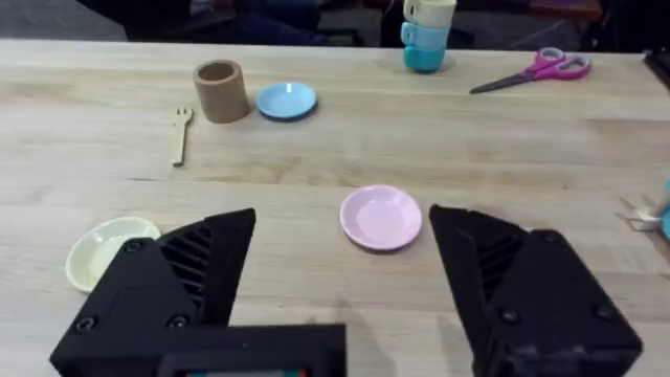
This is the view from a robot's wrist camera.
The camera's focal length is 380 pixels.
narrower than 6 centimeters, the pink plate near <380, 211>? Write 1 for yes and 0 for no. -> 0
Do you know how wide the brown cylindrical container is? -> 5.5 centimeters
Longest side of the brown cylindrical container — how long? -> 7.8 centimeters
